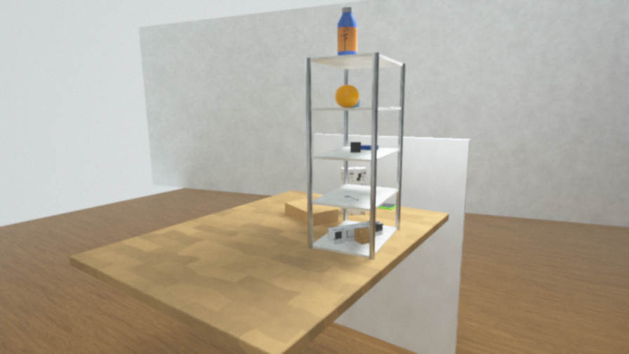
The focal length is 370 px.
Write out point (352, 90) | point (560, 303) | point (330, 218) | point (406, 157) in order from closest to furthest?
point (352, 90) → point (330, 218) → point (406, 157) → point (560, 303)

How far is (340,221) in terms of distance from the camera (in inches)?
54.94

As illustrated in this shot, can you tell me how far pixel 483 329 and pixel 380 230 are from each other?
1346mm

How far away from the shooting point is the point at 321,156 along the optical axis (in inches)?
42.41

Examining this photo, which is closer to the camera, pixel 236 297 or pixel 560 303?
pixel 236 297

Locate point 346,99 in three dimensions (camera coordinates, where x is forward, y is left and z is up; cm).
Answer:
(104.2, -9.0, 21.8)

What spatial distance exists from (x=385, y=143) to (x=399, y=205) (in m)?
0.615

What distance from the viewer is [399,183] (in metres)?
1.261

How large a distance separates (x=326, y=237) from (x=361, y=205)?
8.05 inches

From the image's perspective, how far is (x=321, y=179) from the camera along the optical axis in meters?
2.082

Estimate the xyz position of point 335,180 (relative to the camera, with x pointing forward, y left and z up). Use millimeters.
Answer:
(2031, -113, -17)

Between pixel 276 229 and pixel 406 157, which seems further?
pixel 406 157

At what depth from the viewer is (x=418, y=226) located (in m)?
1.329

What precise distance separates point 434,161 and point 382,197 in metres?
0.661

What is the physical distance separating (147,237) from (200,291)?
47.5cm

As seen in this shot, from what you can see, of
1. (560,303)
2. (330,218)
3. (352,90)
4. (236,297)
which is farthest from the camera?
(560,303)

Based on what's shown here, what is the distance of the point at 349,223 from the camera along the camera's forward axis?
1.353 metres

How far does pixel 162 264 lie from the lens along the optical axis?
1025 millimetres

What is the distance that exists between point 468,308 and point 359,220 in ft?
4.539

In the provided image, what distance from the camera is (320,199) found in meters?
1.142

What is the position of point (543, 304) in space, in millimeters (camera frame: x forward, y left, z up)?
(2364, -1461, -812)

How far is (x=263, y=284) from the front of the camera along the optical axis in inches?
35.63
